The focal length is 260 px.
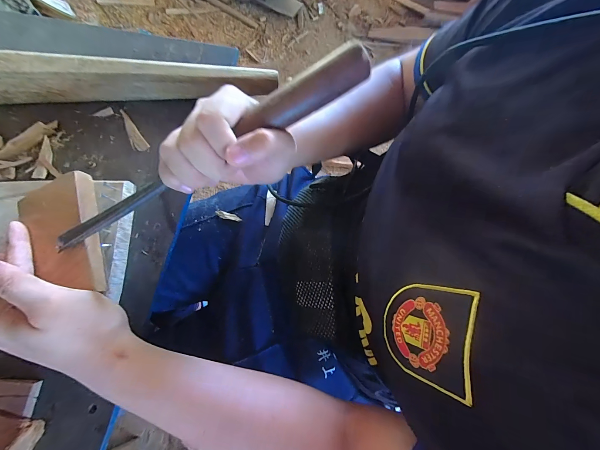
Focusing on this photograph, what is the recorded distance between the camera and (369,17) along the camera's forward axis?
134.0 centimetres

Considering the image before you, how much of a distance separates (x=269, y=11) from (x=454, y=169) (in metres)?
1.54

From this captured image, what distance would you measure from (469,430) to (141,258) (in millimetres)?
312

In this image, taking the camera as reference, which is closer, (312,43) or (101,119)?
(101,119)

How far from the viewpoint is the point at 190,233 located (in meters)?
0.43

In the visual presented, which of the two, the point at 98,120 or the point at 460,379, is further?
the point at 98,120

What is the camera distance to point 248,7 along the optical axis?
1.31 metres

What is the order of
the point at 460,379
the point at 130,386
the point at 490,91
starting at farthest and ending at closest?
1. the point at 130,386
2. the point at 490,91
3. the point at 460,379

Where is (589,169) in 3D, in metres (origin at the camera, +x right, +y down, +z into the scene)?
(0.146, -0.028, 0.134)

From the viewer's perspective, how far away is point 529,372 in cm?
13.8

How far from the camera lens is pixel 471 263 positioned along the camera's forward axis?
0.17 meters

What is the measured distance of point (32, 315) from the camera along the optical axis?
7.45 inches

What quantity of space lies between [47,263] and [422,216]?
32.1cm

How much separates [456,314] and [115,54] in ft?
1.64

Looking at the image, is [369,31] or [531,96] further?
[369,31]

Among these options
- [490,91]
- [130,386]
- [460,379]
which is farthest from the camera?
[130,386]

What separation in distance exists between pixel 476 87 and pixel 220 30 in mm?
1462

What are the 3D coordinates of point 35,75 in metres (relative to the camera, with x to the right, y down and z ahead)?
(-0.296, -0.167, 0.296)

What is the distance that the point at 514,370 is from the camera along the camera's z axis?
5.59 inches

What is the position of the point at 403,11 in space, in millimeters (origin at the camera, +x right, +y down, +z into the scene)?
(519, -1069, 1322)

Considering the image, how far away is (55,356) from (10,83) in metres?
0.31

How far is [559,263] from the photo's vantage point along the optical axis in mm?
130

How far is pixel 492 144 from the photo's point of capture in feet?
0.57
